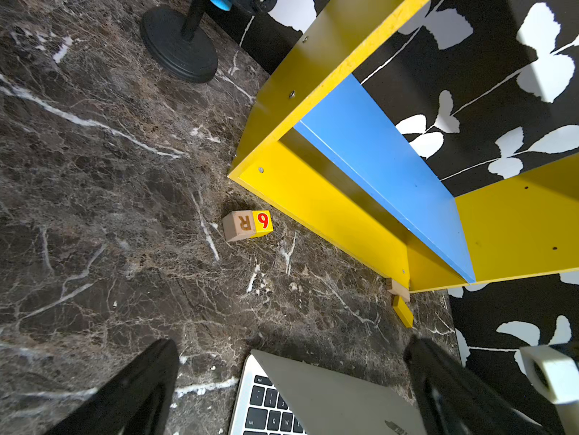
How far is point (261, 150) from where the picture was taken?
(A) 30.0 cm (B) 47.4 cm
A

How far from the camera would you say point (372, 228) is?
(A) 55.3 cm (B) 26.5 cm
A

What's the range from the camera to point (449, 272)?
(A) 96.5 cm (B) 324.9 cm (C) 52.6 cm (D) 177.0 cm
C

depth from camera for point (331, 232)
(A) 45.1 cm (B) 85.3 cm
A

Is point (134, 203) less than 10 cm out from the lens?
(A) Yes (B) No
B

